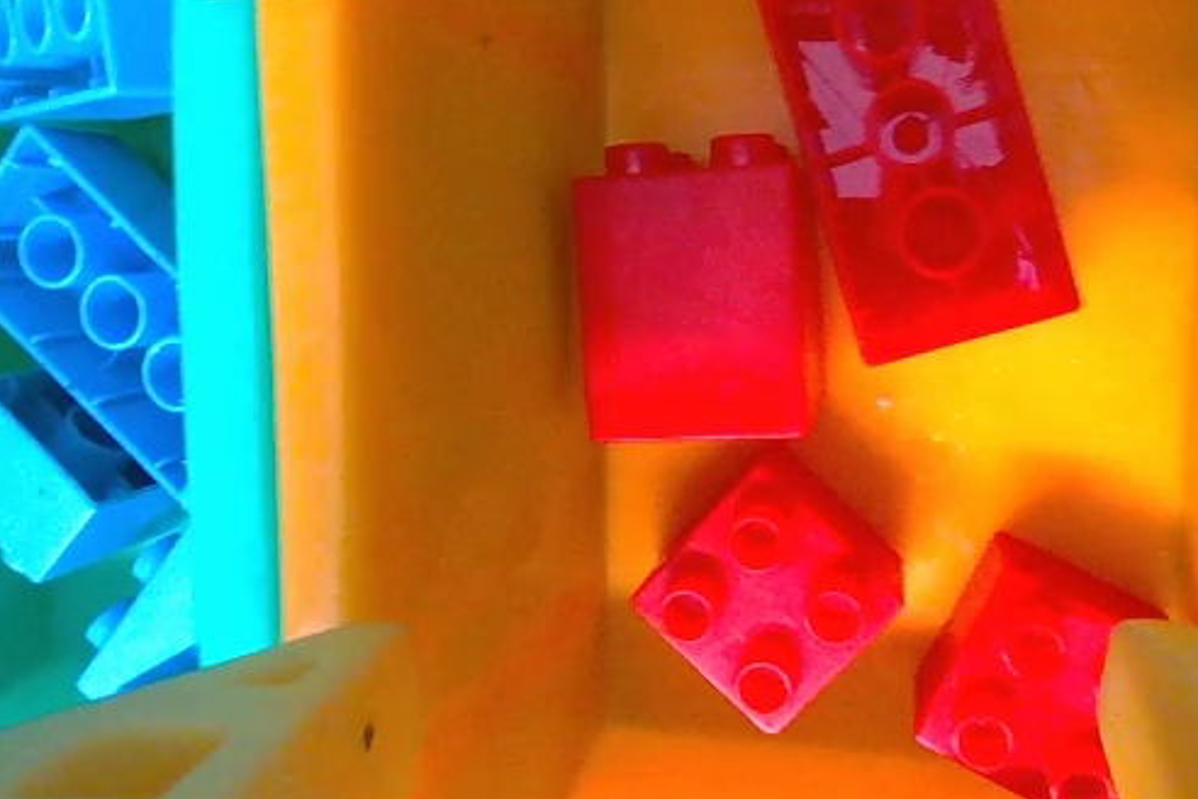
Q1. Tell me the distance from the camera to the small red lego at (x=780, y=585). In centimeters, please. Digits only.
A1. 14.8

Q2. Let's figure out how wide the small red lego at (x=780, y=585) is. In centimeters, please. Digits only.
A2. 3.5

